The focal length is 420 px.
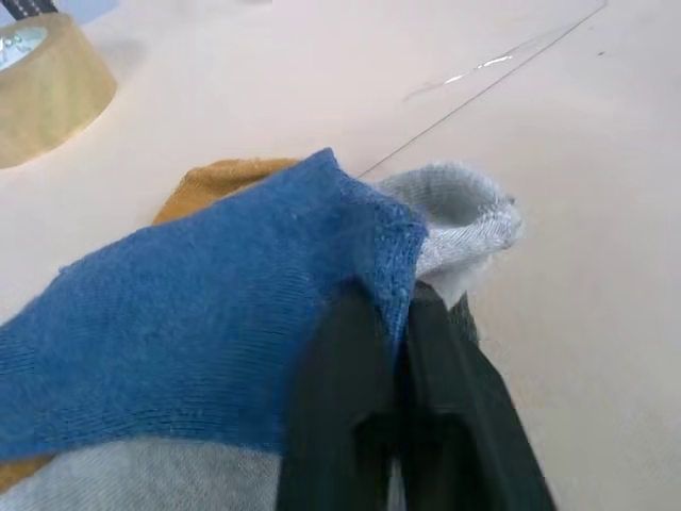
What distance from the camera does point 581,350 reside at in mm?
110

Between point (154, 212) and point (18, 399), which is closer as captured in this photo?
point (18, 399)

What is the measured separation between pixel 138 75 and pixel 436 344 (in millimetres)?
325

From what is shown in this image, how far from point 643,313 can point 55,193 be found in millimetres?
275

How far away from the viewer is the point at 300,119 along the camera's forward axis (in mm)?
211

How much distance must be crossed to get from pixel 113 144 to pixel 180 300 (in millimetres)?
174

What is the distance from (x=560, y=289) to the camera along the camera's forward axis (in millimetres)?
121

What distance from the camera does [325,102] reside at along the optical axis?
21.5 cm

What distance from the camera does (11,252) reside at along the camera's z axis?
206mm

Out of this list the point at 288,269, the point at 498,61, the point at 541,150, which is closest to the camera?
the point at 288,269

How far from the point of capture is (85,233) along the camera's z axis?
19.7 centimetres

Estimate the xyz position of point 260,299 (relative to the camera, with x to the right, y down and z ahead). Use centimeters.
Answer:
(-2.2, 1.1, 11.2)

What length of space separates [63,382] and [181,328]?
43 mm

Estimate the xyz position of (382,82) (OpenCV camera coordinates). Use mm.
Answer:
(21, -90, 213)

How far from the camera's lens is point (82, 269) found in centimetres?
14.6

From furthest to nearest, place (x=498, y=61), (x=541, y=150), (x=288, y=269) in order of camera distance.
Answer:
1. (x=498, y=61)
2. (x=541, y=150)
3. (x=288, y=269)

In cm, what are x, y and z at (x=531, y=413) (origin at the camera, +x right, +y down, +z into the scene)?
(4.8, 3.9, 10.4)

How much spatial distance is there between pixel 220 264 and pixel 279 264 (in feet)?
0.07

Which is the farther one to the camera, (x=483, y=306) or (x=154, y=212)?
(x=154, y=212)

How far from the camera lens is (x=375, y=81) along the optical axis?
0.21 m

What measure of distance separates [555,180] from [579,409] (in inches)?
3.14

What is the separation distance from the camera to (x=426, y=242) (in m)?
0.09

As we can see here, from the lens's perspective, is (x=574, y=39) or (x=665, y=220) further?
(x=574, y=39)
